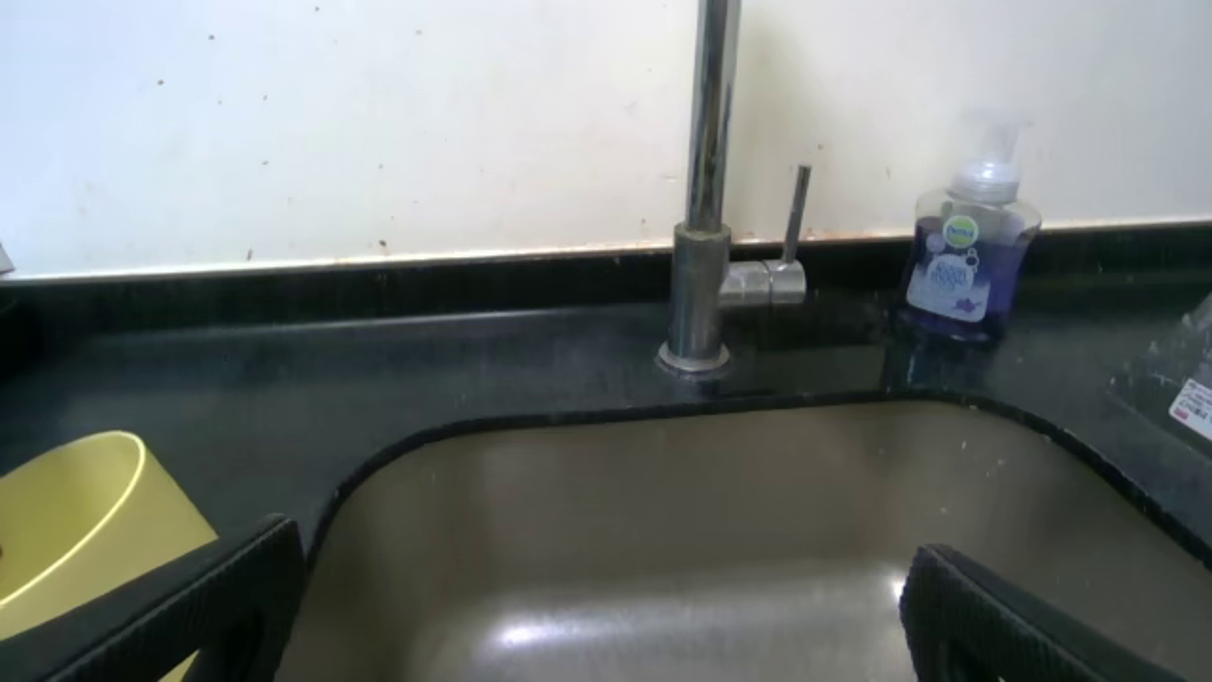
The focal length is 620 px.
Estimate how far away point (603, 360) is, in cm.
45.0
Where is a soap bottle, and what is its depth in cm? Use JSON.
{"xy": [978, 226], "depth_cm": 44.5}
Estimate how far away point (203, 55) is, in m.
0.40
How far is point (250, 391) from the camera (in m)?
0.42
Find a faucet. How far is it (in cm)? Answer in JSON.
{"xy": [716, 285], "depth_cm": 41.2}
